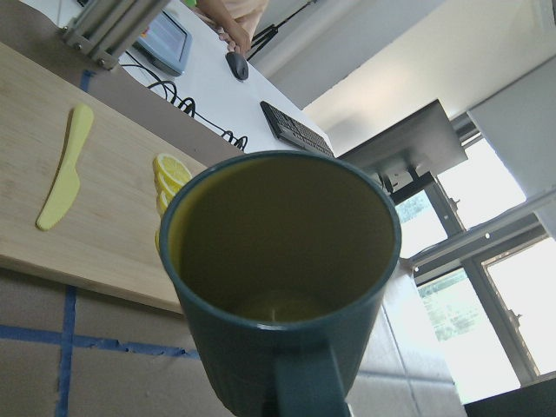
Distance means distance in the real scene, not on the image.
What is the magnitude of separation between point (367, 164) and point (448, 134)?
0.789 feet

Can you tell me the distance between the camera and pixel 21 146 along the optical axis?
1.209ft

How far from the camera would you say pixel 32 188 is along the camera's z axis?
1.169ft

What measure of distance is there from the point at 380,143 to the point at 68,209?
0.881 m

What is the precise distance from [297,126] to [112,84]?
97.9 centimetres

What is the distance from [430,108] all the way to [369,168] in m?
0.267

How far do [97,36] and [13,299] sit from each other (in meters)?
0.355

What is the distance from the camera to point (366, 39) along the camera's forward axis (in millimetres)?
2306

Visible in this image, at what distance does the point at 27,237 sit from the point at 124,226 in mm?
101

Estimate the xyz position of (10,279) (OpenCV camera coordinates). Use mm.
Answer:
(-213, 54, 320)

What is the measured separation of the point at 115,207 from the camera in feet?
1.392

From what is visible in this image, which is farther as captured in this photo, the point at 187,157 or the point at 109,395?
the point at 187,157

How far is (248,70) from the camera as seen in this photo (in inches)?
52.47

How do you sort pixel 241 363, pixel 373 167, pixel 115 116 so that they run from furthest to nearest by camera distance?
pixel 373 167
pixel 115 116
pixel 241 363

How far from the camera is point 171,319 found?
1.421 ft

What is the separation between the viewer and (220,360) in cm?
13.4

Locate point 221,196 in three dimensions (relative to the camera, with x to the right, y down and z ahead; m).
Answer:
(-0.023, -0.006, 0.166)

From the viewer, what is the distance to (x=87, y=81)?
1.681ft

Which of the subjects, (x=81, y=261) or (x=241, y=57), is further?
(x=241, y=57)

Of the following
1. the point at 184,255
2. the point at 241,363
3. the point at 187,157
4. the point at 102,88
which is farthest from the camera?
the point at 187,157

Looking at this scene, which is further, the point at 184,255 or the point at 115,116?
the point at 115,116

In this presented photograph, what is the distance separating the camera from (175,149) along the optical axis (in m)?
0.568

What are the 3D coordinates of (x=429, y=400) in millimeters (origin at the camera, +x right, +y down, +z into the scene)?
(358, 451, 956)
